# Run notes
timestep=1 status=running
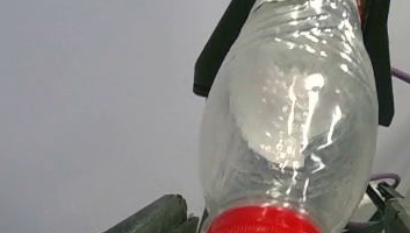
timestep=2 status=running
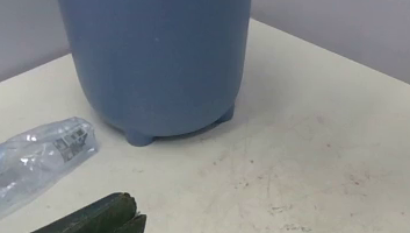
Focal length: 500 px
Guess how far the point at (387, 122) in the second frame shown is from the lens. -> Relative to the camera, the point at (387, 122) in the second frame shown sits at a depth of 68.3 centimeters.
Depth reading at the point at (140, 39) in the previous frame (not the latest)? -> The depth of the point at (140, 39) in the previous frame (not the latest) is 75.6 centimeters.
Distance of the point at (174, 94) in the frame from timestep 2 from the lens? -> Relative to the camera, the point at (174, 94) in the frame from timestep 2 sits at a depth of 59.0 centimeters.
